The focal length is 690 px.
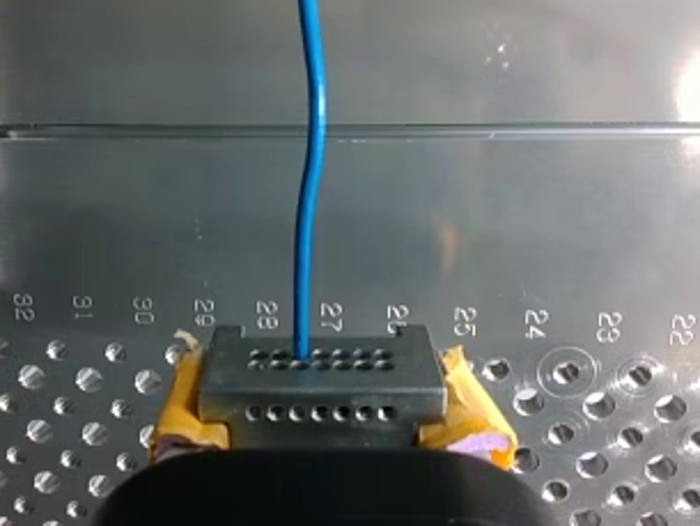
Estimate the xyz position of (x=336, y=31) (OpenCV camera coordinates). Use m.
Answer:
(-0.004, -0.062, 0.188)

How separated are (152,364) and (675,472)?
165 mm

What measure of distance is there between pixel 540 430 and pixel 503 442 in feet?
0.341

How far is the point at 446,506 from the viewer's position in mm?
78

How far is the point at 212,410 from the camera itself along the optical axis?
118mm

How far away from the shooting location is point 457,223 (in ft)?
0.654

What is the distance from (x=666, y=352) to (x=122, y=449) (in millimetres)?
173

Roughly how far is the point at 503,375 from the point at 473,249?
0.041 meters

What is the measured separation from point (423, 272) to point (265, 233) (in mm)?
48

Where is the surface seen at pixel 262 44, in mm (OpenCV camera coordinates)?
(-24, -60, 190)

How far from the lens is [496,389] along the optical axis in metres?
0.212

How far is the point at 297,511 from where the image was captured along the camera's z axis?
7.7 cm

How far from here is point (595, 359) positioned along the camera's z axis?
0.207m

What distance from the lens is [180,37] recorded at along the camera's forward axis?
19.1 centimetres

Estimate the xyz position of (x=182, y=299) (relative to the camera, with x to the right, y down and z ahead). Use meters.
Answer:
(-0.052, 0.011, 0.213)

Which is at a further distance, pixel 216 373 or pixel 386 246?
pixel 386 246

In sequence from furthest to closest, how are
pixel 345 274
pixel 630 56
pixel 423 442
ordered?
pixel 345 274 → pixel 630 56 → pixel 423 442

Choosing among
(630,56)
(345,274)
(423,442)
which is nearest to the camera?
(423,442)

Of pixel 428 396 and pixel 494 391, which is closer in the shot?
pixel 428 396

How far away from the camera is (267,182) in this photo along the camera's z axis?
0.200 meters

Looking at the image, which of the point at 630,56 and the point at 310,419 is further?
the point at 630,56

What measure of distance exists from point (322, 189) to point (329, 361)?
8.4 centimetres

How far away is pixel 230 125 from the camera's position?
197 mm
